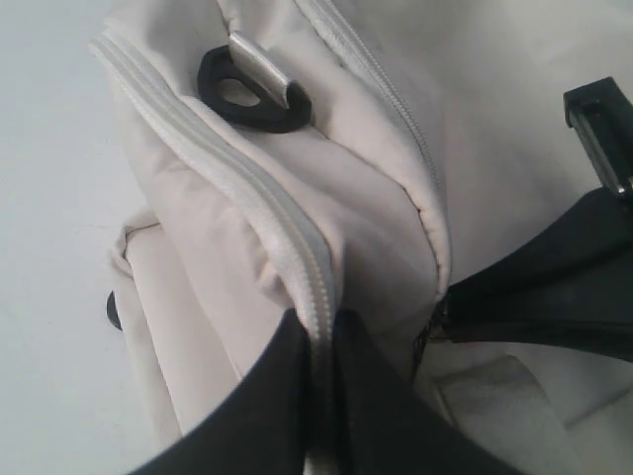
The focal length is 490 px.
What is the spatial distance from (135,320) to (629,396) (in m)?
0.231

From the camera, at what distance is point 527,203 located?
0.263m

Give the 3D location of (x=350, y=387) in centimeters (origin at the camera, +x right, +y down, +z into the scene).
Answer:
(0.6, 2.9, 8.3)

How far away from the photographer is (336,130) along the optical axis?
15.8 cm

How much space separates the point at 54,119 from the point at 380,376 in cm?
32.8

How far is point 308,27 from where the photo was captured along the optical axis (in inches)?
7.32

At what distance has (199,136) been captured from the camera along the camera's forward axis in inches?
5.36

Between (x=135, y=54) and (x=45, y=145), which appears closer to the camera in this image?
(x=135, y=54)

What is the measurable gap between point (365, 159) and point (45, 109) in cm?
28.3

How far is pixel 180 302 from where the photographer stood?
22.6 cm

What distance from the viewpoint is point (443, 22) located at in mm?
302

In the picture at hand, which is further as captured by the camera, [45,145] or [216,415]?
[45,145]

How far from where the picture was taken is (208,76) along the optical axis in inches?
6.40

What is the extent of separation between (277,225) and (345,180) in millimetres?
34

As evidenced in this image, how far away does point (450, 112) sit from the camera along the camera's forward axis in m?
0.286

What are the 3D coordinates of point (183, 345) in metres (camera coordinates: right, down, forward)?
(-0.058, 0.058, 0.217)

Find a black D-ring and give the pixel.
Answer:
(247, 93)

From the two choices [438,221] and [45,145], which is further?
[45,145]
